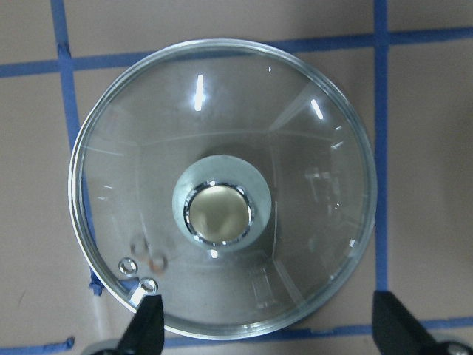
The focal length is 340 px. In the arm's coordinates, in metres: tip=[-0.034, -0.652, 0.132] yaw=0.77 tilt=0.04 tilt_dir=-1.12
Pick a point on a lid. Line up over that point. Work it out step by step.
Lid: at (310, 148)
Going straight down, the gripper lands at: (255, 225)
Offset right in the picture ≈ 0.044 m
Offset up in the picture ≈ 0.064 m
Picture right, in the arm's axes = (cos(yaw), sin(yaw)) = (cos(0.77), sin(0.77)) = (0.718, 0.696)
Picture up, in the arm's axes = (-sin(yaw), cos(yaw)) = (-0.696, 0.718)
Move = offset right * picture right + offset up * picture up = 0.044 * (0.718, 0.696) + 0.064 * (-0.696, 0.718) = (-0.013, 0.077) m
New position = tip + move = (-0.034, -0.652) + (-0.013, 0.077) = (-0.047, -0.575) m
Length of the move = sqrt((-0.013)^2 + 0.077^2) = 0.078 m
Lined up before moving (within 0.02 m)? 0.078 >= 0.02, so no
